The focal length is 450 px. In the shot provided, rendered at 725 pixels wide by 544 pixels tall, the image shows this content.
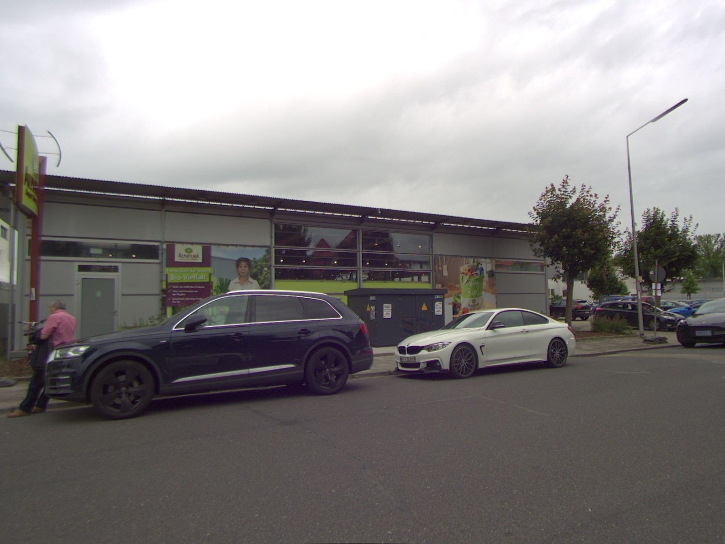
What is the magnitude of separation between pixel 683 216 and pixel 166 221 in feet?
86.4

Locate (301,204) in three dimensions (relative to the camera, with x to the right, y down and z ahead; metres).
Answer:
(-2.31, -2.45, 16.90)

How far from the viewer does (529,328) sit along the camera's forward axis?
9999 millimetres

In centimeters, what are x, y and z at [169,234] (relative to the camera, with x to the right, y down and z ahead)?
(-650, -122, 1504)

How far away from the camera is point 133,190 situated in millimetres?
14292

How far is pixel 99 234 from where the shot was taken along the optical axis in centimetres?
1409

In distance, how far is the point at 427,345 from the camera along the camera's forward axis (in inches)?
351

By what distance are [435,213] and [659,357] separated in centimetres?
1033

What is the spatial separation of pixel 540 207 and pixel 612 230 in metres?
3.60

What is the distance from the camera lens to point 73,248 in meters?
13.7

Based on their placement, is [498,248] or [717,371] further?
[498,248]

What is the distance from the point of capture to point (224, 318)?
27.3ft

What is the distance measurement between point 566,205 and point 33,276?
1887 centimetres

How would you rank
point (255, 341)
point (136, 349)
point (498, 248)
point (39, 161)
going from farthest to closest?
point (498, 248), point (39, 161), point (255, 341), point (136, 349)

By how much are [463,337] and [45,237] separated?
12.6m

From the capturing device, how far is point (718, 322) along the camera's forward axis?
45.8 ft

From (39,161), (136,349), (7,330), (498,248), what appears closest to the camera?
(136,349)

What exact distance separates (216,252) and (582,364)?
11879mm

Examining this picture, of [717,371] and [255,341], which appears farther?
[717,371]

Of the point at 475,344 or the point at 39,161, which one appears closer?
the point at 475,344

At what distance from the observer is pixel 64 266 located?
13.6m

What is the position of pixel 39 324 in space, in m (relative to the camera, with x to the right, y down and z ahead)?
(-4.81, 0.75, 6.61)

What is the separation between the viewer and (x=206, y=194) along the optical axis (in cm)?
1522
